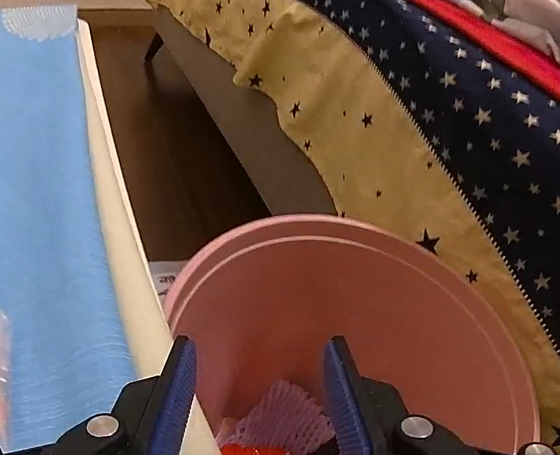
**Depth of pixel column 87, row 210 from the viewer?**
19.5 cm

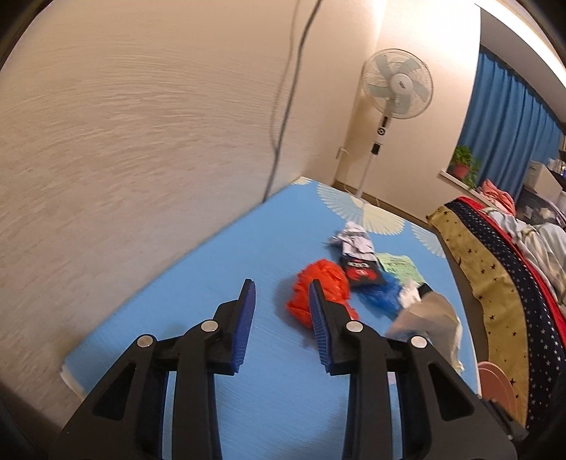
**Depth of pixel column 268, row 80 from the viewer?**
25.3 cm

